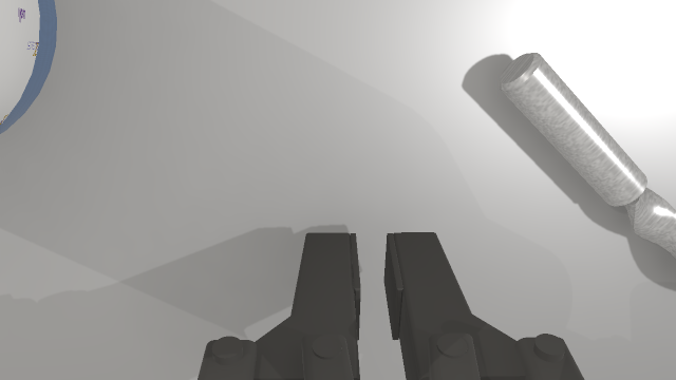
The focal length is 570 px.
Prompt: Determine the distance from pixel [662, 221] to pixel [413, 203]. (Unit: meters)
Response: 0.066 metres

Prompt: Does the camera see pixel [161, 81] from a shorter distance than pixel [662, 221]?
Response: yes

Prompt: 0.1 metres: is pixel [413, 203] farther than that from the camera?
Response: yes

